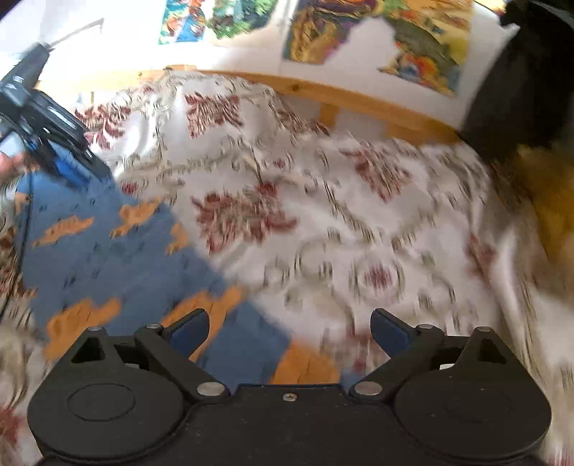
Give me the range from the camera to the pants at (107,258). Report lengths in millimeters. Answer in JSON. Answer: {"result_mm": 232}
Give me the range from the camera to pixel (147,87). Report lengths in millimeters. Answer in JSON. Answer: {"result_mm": 501}
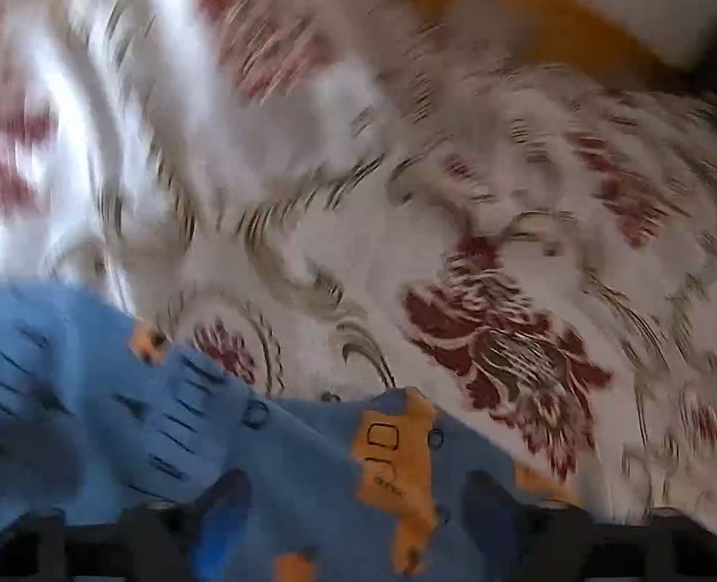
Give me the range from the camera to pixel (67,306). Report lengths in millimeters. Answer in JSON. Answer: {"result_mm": 164}
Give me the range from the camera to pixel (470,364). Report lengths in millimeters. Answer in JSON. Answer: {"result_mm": 321}
